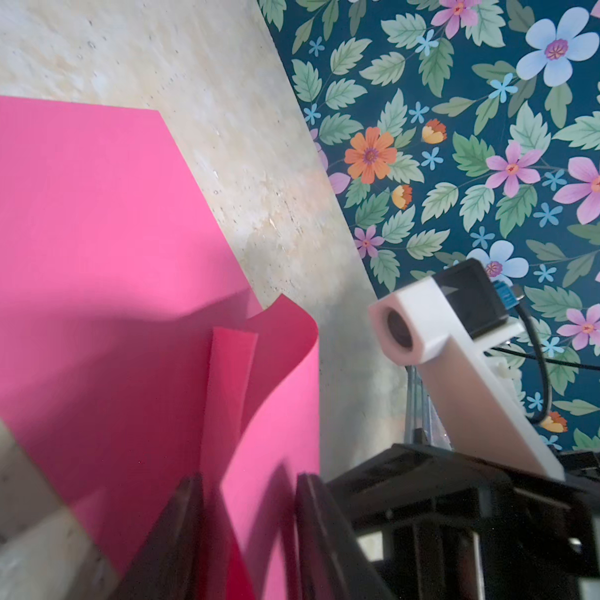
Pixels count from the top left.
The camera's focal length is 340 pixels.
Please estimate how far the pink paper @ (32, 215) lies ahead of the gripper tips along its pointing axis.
1.8 inches
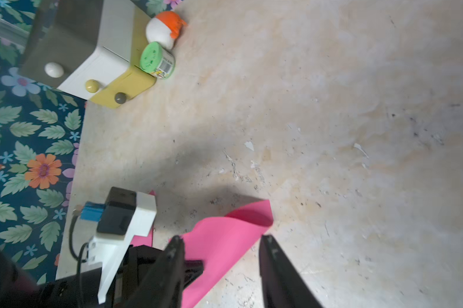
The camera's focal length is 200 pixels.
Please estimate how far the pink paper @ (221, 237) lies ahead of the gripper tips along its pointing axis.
4.0 inches
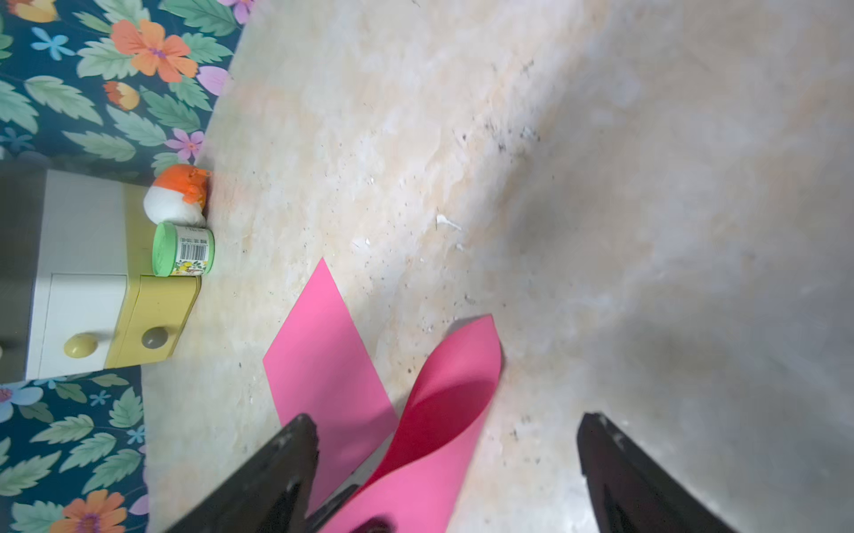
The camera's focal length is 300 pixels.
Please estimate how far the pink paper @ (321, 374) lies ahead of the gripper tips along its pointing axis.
4.7 inches
